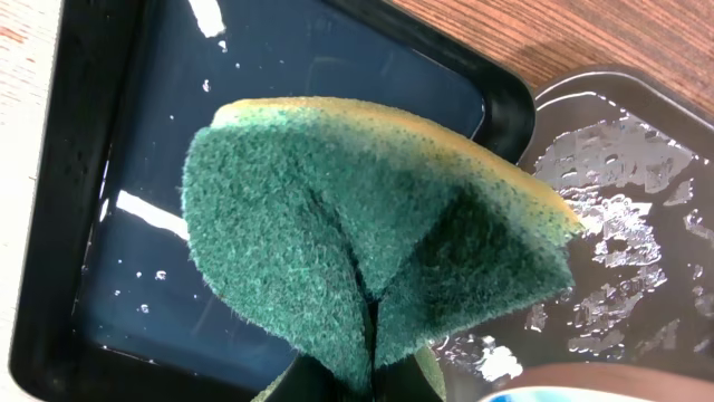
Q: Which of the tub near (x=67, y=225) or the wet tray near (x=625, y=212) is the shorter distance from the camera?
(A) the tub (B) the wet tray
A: A
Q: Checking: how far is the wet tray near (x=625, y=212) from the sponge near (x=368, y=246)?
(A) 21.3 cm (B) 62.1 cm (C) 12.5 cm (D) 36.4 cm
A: A
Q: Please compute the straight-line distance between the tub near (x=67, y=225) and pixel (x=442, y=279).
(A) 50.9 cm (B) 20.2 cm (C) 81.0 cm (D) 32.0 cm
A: B
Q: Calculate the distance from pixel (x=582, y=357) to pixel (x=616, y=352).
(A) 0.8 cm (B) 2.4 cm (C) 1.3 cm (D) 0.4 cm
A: B
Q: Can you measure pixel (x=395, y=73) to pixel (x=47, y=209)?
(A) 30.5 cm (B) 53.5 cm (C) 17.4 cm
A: C
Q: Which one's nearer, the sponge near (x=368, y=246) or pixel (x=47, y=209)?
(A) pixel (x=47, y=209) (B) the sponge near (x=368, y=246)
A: B
